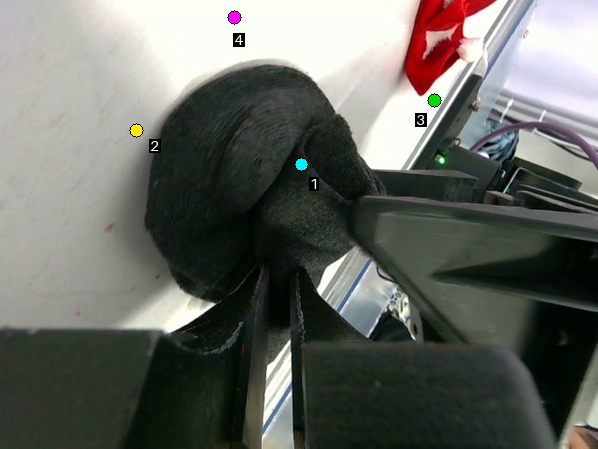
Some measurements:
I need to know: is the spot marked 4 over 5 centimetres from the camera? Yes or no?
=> yes
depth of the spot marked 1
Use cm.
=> 12.1 centimetres
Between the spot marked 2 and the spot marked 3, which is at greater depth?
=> the spot marked 3
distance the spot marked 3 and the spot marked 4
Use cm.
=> 25.4 centimetres
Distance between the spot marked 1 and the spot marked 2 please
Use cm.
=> 5.2 centimetres
